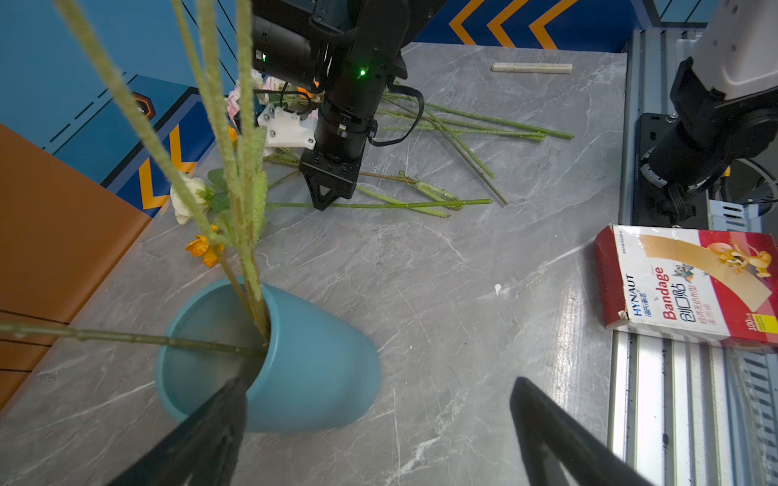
For the slowest grab of the bandage box at column 687, row 284, should the gripper parked at the left or right edge of the picture be used?
left
Rotate the picture 90 degrees anticlockwise: which edge, top or bottom, is the bandage box at column 687, row 284 now closer to?
top
